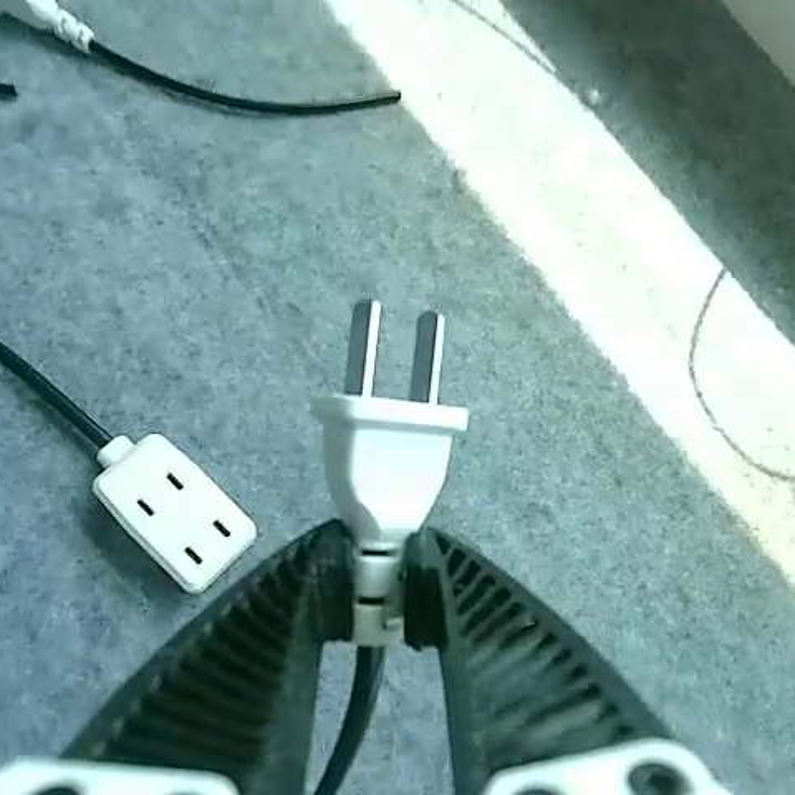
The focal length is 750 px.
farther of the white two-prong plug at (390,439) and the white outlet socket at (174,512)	The white outlet socket.
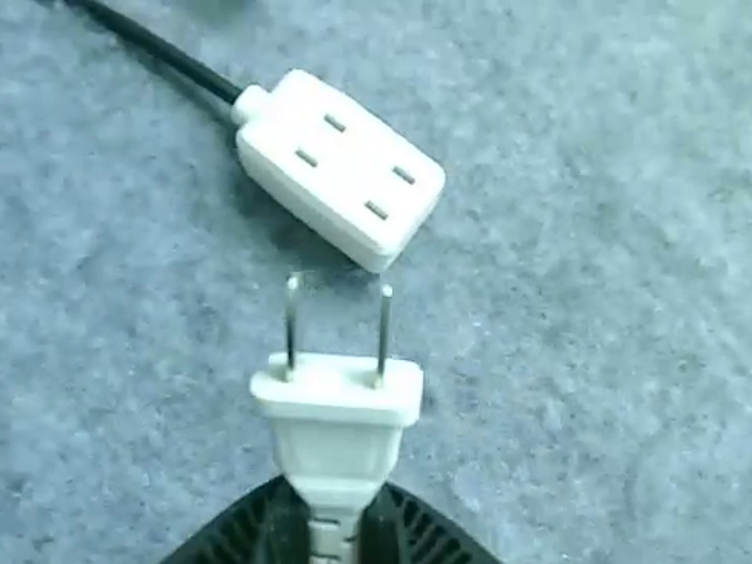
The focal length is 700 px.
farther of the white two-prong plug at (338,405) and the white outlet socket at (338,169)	The white outlet socket.
